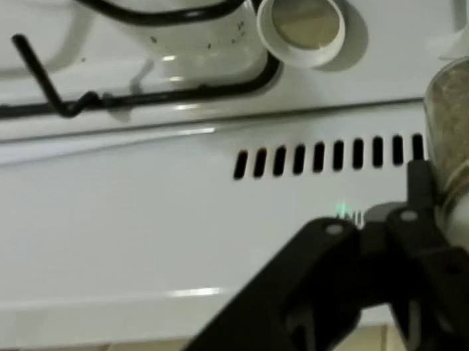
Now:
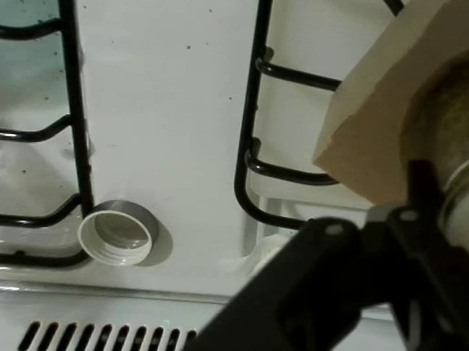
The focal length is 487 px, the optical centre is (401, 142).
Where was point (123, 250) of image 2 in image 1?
[312, 49]
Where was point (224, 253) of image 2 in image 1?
[433, 31]
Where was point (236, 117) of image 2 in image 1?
out of view
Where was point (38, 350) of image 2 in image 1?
[255, 175]
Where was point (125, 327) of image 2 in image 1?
[338, 143]
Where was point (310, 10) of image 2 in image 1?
out of view
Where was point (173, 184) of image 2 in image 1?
out of view
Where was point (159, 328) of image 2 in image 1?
[378, 137]
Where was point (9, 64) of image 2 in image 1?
out of view
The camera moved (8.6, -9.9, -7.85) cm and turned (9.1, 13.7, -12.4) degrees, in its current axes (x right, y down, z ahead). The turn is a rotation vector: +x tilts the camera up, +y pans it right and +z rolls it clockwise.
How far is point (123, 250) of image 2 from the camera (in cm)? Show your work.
Match in image 1: (312, 49)
Lens distortion: small
With the camera's turn undone = (312, 49) rotated by (-9.1, -13.7, 12.4) degrees = (203, 93)
Shift in y = 93 - 250 = -157 px
Pixels from centre = 93 - 142 = -49 px
Depth = (focal length * move down - pixels from centre * move ahead) / shift = (487 * (-9.9) - (-49) * (-7.85)) / (-157) = (-4821.3 - 384.65) / (-157) = -5205.95 / (-157) = 33.2 cm
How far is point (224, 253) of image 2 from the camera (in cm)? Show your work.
Match in image 1: (433, 31)
Lens distortion: small
With the camera's turn undone = (433, 31) rotated by (-9.1, -13.7, 12.4) degrees = (332, 106)
Shift in y = 106 - 253 = -147 px
Pixels from centre = 106 - 142 = -36 px
Depth = (focal length * move down - pixels from centre * move ahead) / shift = (487 * (-9.9) - (-36) * (-7.85)) / (-147) = (-4821.3 - 282.6) / (-147) = -5103.9 / (-147) = 34.7 cm
